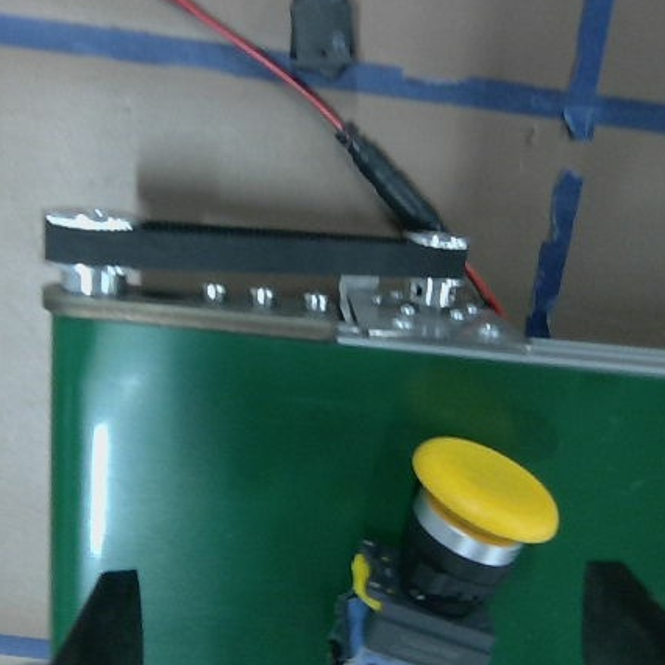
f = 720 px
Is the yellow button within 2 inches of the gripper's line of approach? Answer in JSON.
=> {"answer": true}
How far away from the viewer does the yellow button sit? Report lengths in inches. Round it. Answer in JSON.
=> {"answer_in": 7}
